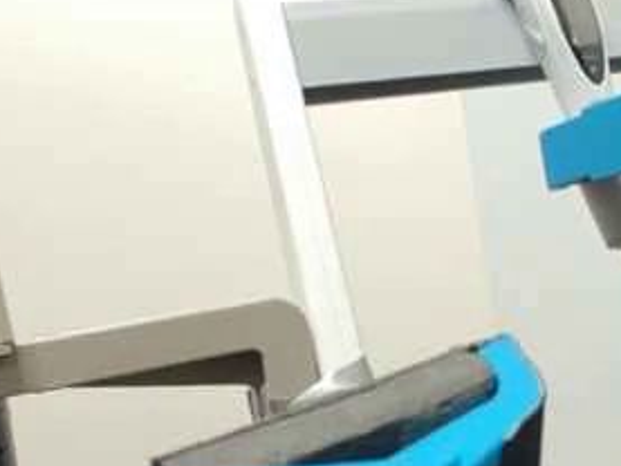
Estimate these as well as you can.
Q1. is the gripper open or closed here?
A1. It's open, with the two fingertips held apart.

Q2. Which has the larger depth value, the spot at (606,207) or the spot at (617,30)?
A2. The spot at (617,30) is deeper.

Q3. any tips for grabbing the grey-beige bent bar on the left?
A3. Close the fingers around its straight section rather than the rounded corner, and avoid knocking the bend on approach.

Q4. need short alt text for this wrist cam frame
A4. Gripper beside a bent bar on a pale surface

